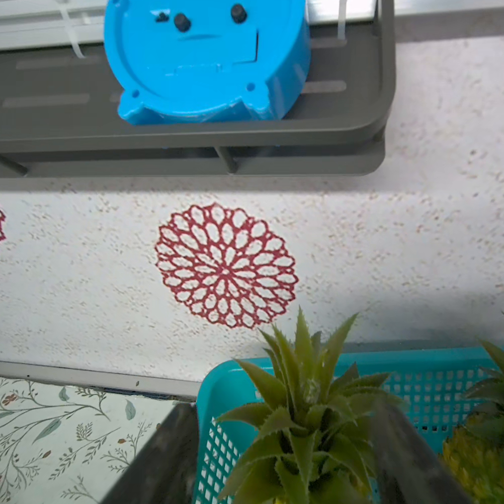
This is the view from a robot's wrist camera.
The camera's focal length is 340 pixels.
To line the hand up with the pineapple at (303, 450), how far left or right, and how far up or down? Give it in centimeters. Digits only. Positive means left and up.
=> [-0.8, -8.5]
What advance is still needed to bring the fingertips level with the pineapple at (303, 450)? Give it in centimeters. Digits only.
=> 4.7
